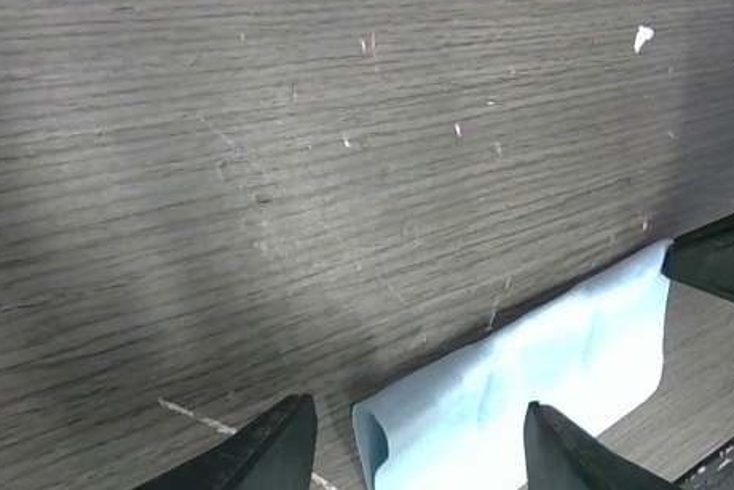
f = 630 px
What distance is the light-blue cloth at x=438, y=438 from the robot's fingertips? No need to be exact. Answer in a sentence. The light-blue cloth at x=438, y=438 sits 3 centimeters from the gripper's fingertips.
